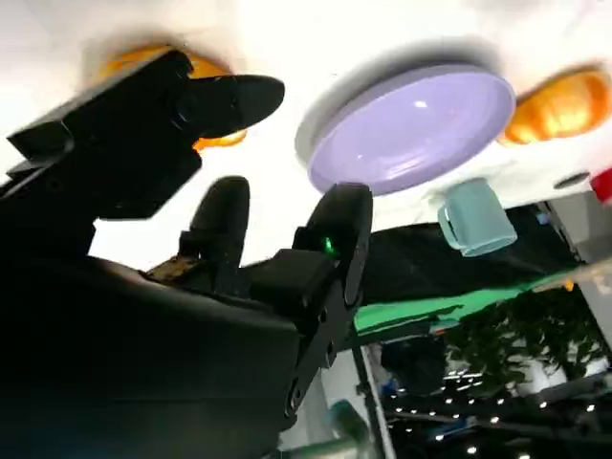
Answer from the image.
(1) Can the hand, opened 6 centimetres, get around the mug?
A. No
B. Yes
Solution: A
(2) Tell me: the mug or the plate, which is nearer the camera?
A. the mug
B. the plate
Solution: B
